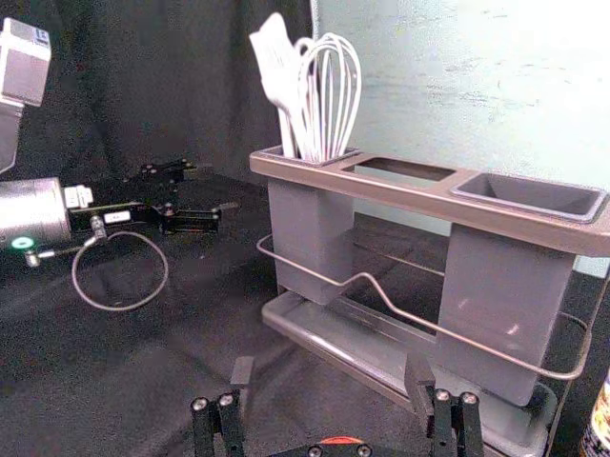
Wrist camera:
I'd like to know how much farther point (79,343) is than point (488,385) from where the camera is. (in centimeters) Approx. 11.6 cm
Let me know the depth of point (237,355). (in centimeters) Approx. 31.9 cm
Estimate the distance from the camera to point (198,246). (in centimeters) Approx. 50.1 cm
